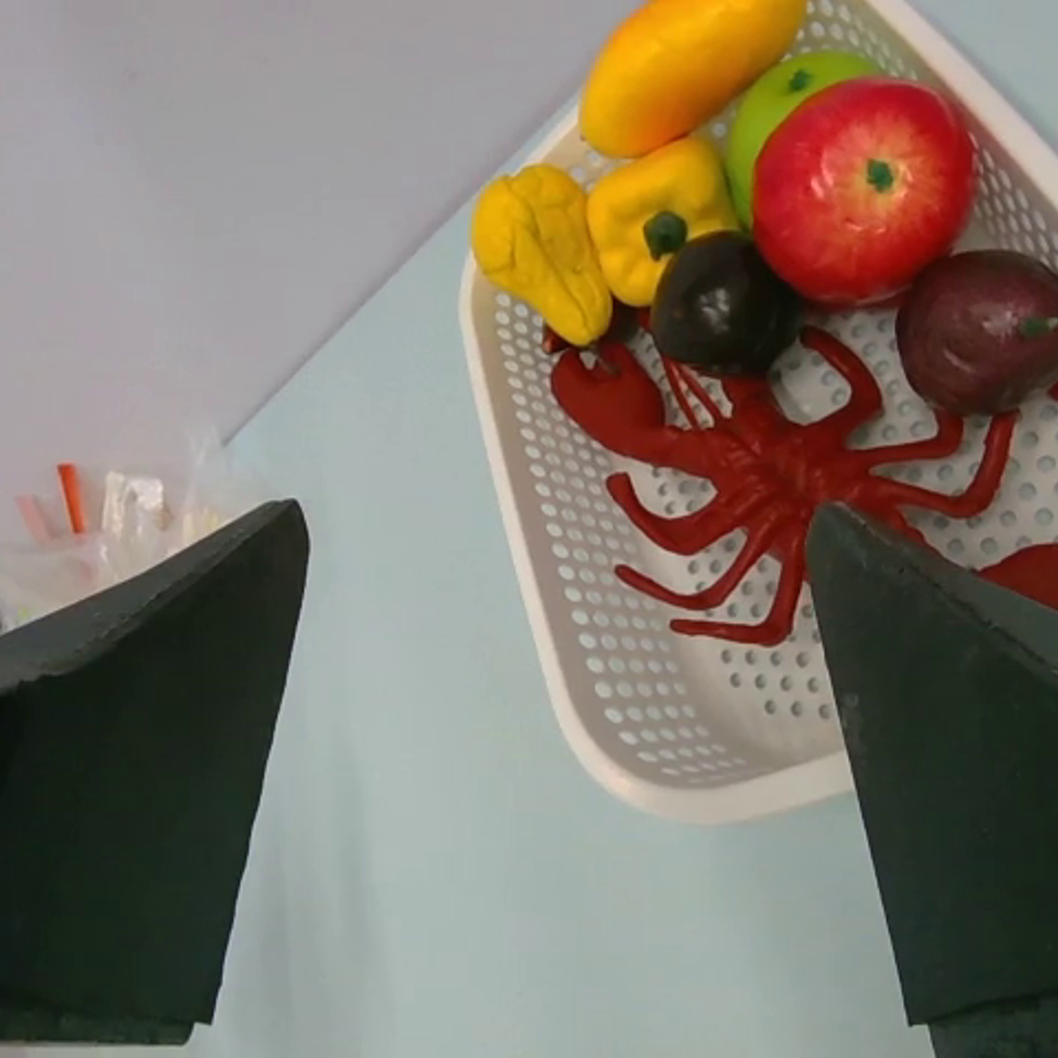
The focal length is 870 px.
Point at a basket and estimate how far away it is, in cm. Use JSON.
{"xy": [697, 728], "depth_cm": 35.0}
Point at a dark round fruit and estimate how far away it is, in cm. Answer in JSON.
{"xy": [726, 318], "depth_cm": 35.1}
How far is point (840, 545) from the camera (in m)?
0.133
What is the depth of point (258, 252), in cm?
65.3
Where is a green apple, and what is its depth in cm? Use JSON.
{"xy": [759, 109], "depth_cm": 36.3}
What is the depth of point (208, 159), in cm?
58.7
